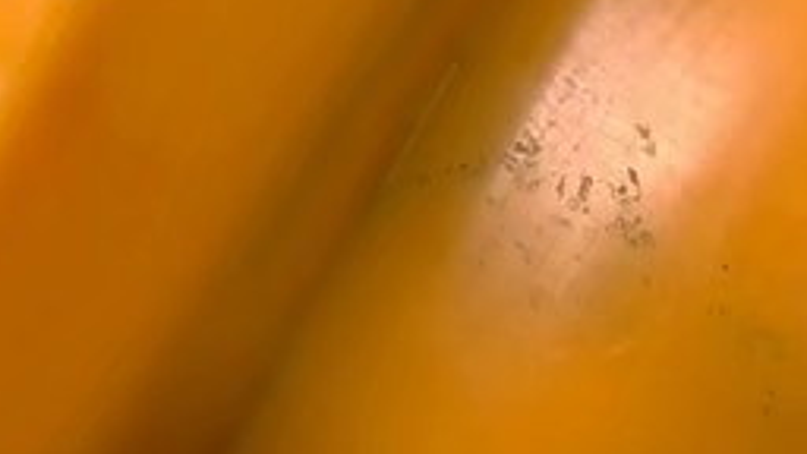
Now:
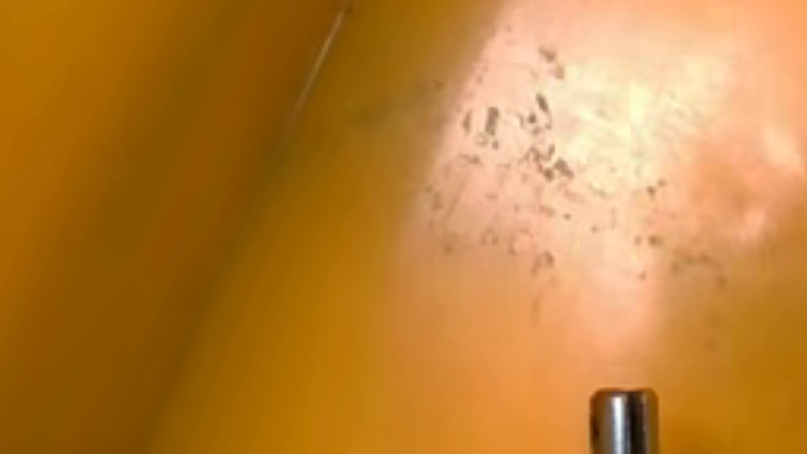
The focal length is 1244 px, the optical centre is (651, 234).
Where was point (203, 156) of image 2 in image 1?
[324, 198]
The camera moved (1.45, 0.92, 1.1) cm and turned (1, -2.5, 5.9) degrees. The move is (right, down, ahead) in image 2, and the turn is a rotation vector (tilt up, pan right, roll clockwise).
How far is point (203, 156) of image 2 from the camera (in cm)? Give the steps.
In image 1: (324, 198)
Lens distortion: small
Corrected for the turn = (324, 198) rotated by (-1, 2.5, -5.9) degrees = (381, 251)
Shift in x = 381 - 203 = 178 px
Pixels from centre = 381 - 651 = -270 px
Depth = (focal length · move right - pixels from centre · move ahead) / shift = (1244 · 1.45 - (-270) · 1.1) / 178 = (1803.8 - (-297)) / 178 = 2100.8 / 178 = 11.8 cm
